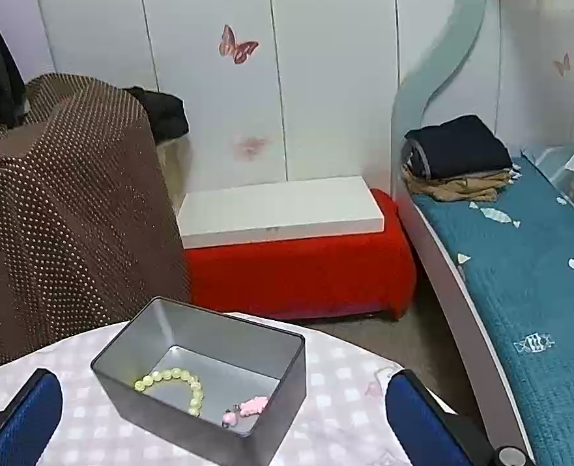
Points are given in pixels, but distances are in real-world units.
Q: how far pixel (x=160, y=286) from pixel (x=348, y=85)
A: around 2.8 ft
Q: how far pixel (x=23, y=49) from pixel (x=255, y=81)
A: around 2.6 ft
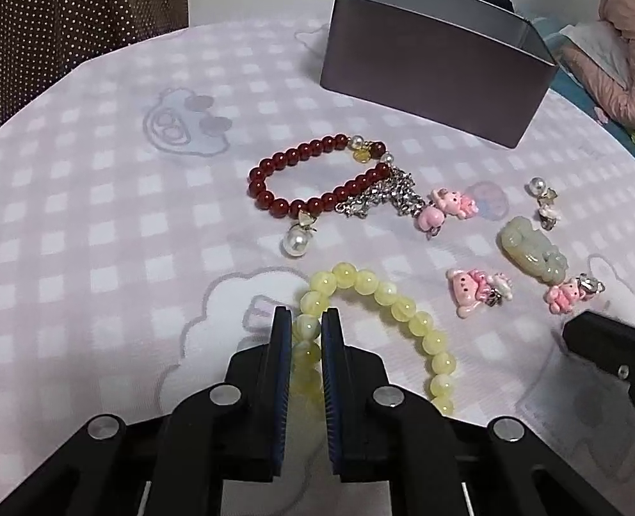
Q: how far pixel (x=221, y=3) from pixel (x=157, y=360)
A: around 4.0 ft
Q: how far pixel (x=578, y=75) from pixel (x=422, y=185)
A: around 4.4 ft
